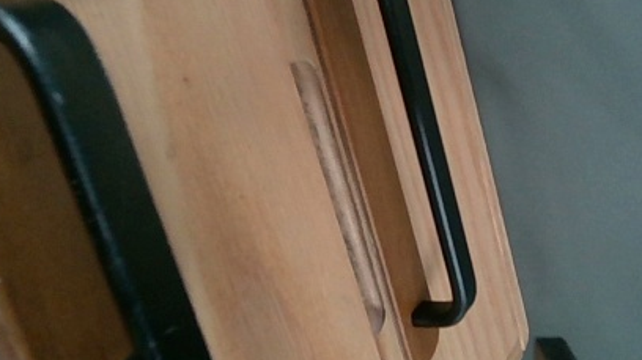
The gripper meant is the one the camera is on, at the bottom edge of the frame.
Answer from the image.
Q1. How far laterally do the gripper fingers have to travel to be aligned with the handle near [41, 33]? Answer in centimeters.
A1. left 5.4 centimeters

